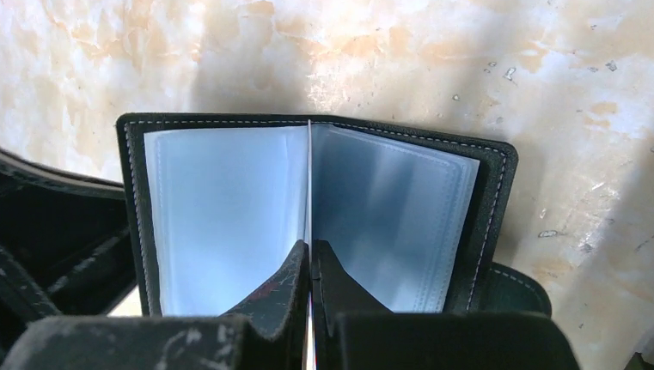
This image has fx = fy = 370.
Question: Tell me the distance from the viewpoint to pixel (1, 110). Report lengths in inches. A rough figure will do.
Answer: 11 inches

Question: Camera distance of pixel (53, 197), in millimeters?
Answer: 138 millimeters

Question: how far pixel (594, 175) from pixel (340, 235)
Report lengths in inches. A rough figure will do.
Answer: 4 inches

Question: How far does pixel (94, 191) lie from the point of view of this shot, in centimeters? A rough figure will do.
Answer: 15 centimeters

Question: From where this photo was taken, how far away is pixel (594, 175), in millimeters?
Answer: 124 millimeters

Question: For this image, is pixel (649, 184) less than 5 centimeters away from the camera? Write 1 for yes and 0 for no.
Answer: 0

